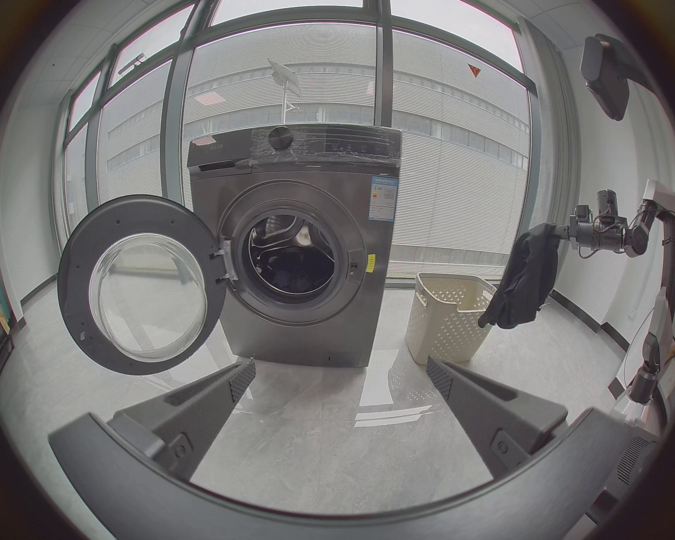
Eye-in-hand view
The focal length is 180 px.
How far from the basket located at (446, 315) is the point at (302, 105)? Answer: roughly 136 cm
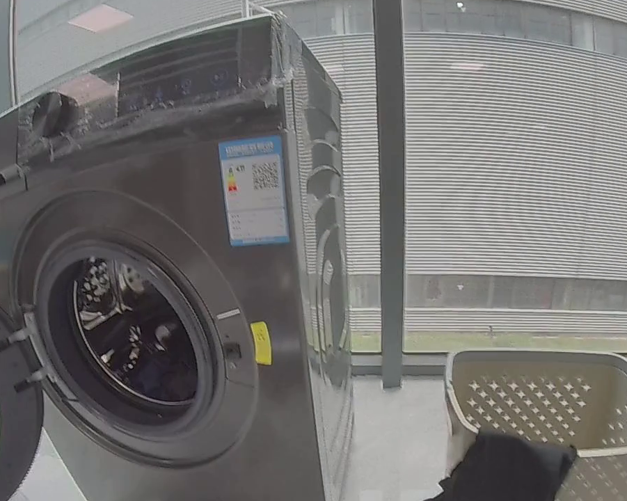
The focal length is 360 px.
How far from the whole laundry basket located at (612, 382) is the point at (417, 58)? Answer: roughly 96 cm
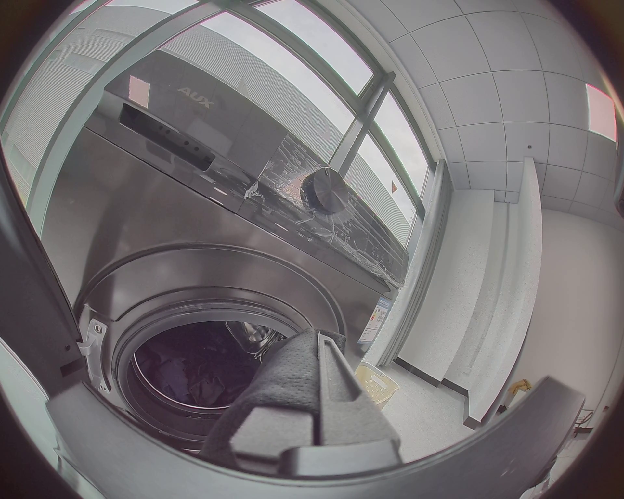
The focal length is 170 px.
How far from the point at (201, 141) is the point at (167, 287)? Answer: roughly 15 cm
